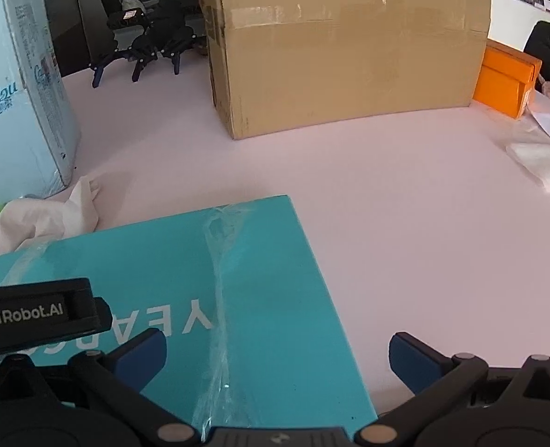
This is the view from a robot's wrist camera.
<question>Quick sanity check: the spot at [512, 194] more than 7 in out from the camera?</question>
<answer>Yes</answer>
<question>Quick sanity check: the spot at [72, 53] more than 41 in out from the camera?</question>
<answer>Yes</answer>
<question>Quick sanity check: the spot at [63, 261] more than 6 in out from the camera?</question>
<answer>Yes</answer>
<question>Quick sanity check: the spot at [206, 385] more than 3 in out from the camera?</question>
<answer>Yes</answer>
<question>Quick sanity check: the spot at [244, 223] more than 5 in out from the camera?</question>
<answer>Yes</answer>
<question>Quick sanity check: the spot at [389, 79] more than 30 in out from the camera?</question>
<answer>No</answer>
